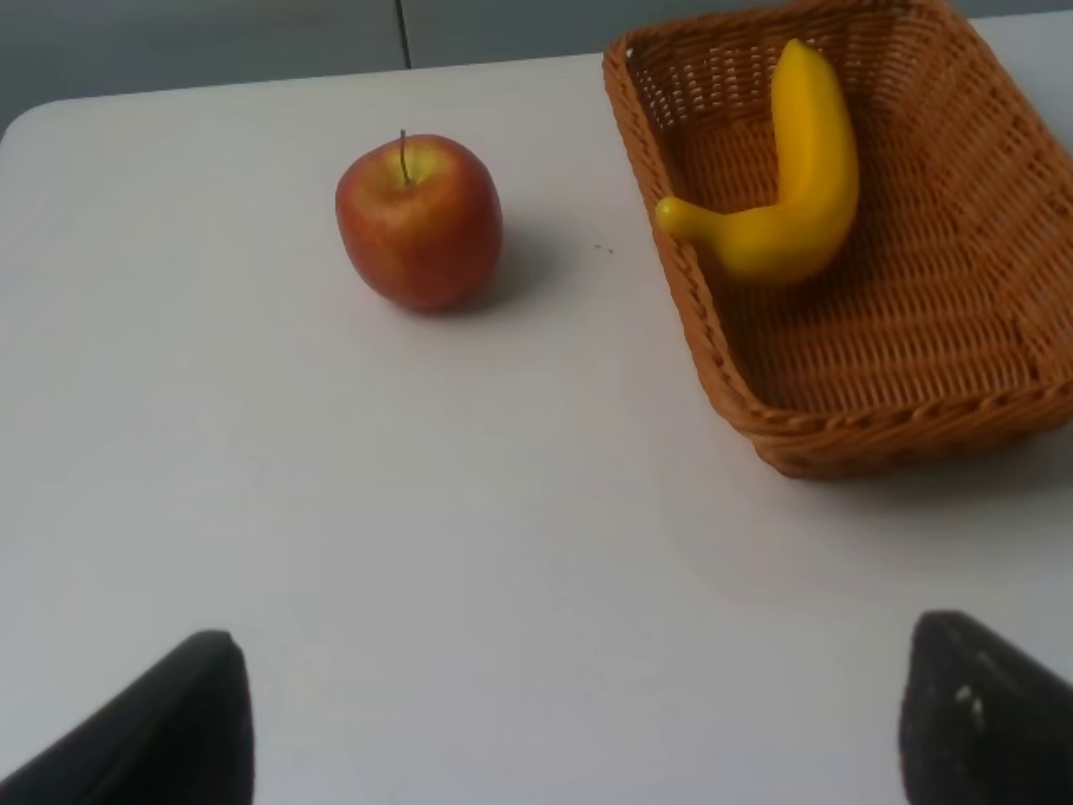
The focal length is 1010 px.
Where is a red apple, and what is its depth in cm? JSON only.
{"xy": [421, 223], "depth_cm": 46.2}
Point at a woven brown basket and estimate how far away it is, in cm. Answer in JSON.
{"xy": [939, 421], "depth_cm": 37.8}
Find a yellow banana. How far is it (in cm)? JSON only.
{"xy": [788, 168], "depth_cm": 49.9}
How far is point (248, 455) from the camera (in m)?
0.459
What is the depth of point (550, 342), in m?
0.499
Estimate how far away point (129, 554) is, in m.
0.429
